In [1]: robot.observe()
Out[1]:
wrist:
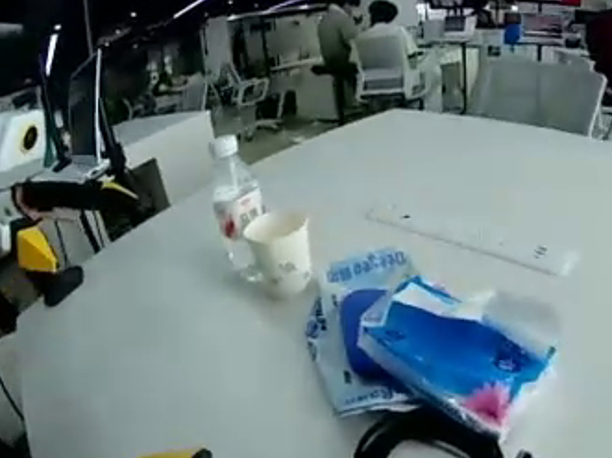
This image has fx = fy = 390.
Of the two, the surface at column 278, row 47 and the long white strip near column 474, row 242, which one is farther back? The surface at column 278, row 47
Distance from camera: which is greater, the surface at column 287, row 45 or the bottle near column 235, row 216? The surface at column 287, row 45
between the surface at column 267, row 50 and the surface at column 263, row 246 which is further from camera The surface at column 267, row 50
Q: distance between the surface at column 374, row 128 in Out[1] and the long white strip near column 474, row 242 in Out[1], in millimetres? 655 mm
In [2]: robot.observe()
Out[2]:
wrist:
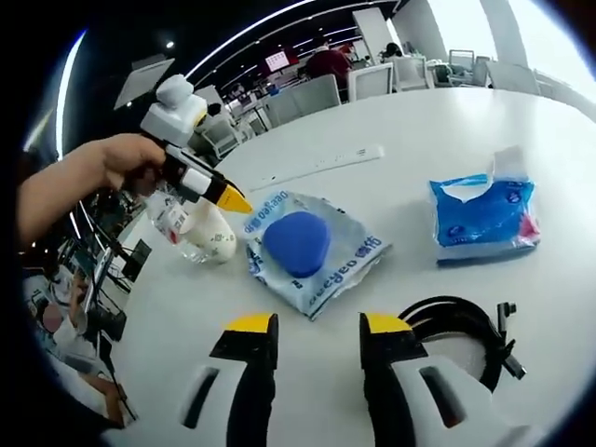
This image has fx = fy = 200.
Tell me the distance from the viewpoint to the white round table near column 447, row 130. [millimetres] 324 mm
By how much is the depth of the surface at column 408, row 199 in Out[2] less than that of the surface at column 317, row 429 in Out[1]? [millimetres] 55 mm
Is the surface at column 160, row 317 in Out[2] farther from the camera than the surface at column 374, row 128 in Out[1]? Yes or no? No
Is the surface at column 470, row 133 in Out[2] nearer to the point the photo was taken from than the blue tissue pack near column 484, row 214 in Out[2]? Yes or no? No
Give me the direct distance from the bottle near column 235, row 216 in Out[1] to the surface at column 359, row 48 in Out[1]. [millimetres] 3159 mm
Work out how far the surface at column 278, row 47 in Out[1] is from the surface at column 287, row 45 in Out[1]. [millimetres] 152 mm
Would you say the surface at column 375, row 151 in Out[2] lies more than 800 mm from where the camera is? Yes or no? No
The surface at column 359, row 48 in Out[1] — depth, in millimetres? 3167 mm
